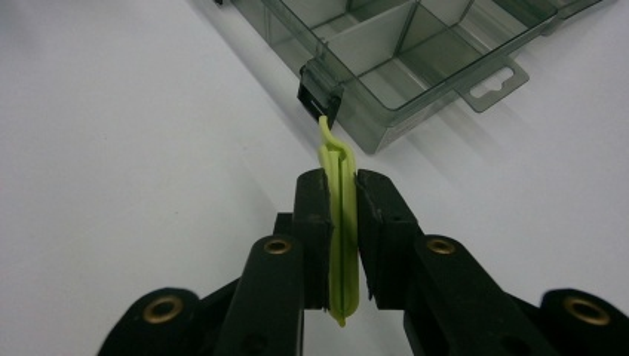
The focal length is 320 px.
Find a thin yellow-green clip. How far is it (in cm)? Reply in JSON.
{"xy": [340, 223], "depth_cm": 8.7}
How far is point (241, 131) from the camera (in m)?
0.173
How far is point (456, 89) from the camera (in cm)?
15.4
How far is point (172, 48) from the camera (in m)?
0.196
